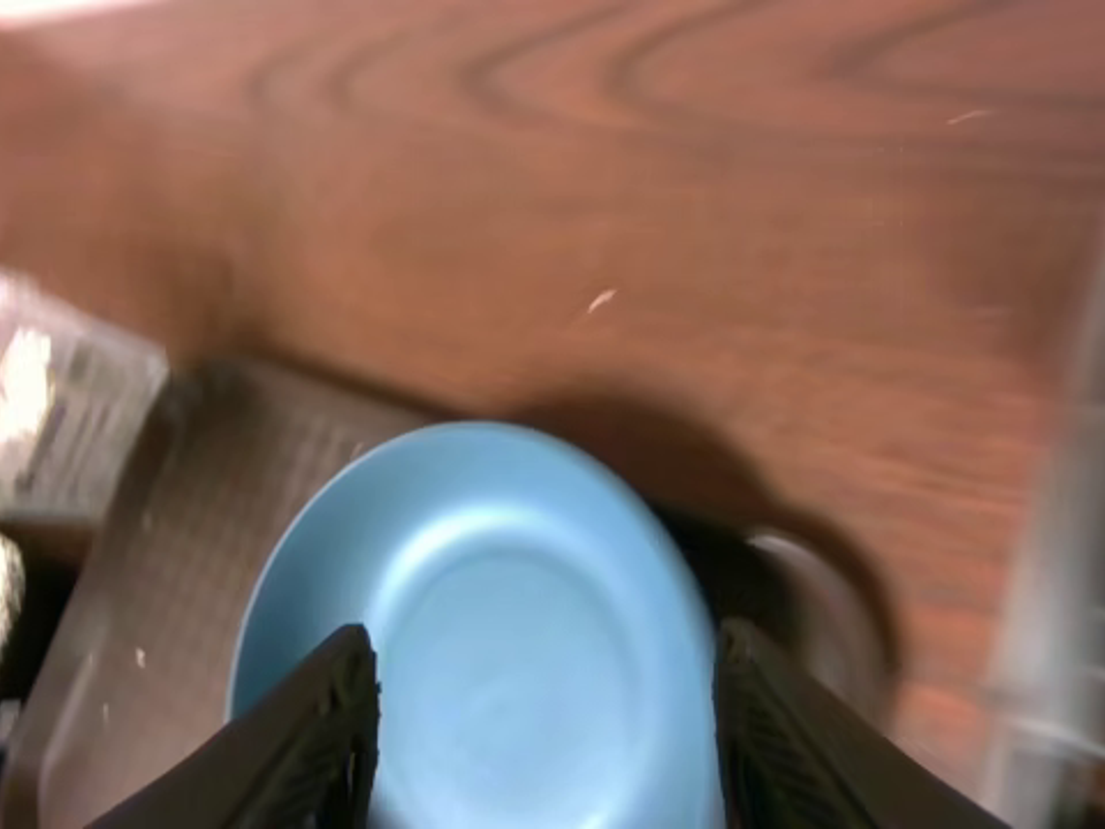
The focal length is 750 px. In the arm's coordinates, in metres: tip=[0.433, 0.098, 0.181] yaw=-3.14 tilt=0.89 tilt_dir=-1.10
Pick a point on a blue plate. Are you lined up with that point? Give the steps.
Blue plate: pixel (475, 544)
Where the gripper would land, going straight down: (799, 679)
Offset right in the image ~ -0.126 m
Offset up in the image ~ 0.053 m
Image right, in the arm's axes = (cos(yaw), sin(yaw)) = (cos(-3.14), sin(-3.14)) = (-1.000, -0.002)
Image up, in the arm's axes = (-sin(yaw), cos(yaw)) = (0.002, -1.000)
Move = offset right * image right + offset up * image up = -0.126 * (-1.000, -0.002) + 0.053 * (0.002, -1.000) = (0.126, -0.053) m
Goal = tip + move = (0.433, 0.098) + (0.126, -0.053) = (0.559, 0.045) m
Distance to move = sqrt(0.126**2 + (-0.053)**2) = 0.137 m
Lined up (within 0.02 m)? 0.137 >= 0.02, so no
